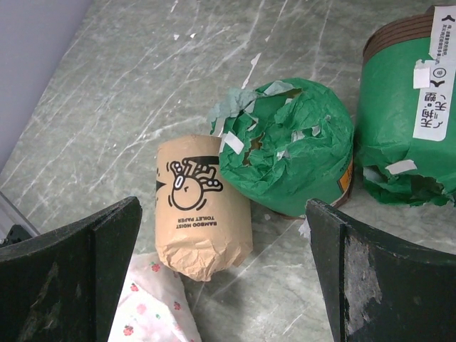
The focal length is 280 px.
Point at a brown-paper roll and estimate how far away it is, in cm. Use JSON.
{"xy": [203, 224], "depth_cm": 26.7}
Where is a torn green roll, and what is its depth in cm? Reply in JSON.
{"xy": [287, 146], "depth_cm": 18.7}
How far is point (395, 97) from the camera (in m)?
0.212
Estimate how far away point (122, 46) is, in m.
0.560
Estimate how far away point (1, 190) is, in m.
0.617
